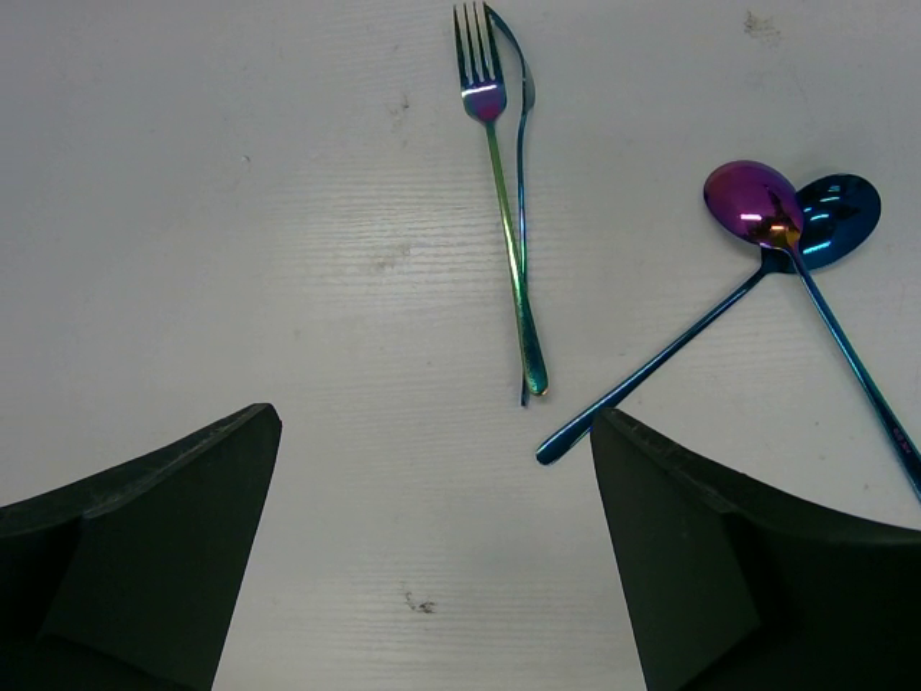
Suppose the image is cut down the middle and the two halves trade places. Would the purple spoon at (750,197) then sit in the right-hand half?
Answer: no
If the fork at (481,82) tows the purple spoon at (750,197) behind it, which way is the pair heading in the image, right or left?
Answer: left
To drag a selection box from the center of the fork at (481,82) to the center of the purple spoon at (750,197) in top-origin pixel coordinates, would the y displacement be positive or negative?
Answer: positive
